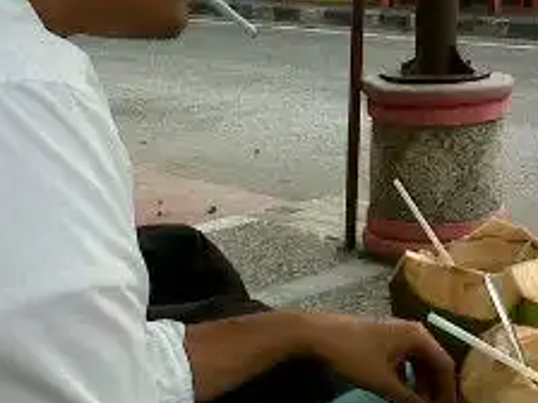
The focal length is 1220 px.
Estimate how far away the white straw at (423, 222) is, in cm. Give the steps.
Edges: (393, 179), (450, 265)
Physical size ~ 13.8 cm
Size in the image = sqrt((450 - 393)**2 + (265 - 179)**2) = 103 px
Depth = focal length * physical size / size in the image = 1220 * 13.8 / 103 = 163.5 cm
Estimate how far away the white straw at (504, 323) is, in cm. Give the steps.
Edges: (487, 273), (522, 363)
Physical size ~ 11.1 cm
Size in the image = sqrt((522 - 487)**2 + (363 - 273)**2) = 97 px
Depth = focal length * physical size / size in the image = 1220 * 11.1 / 97 = 139.6 cm
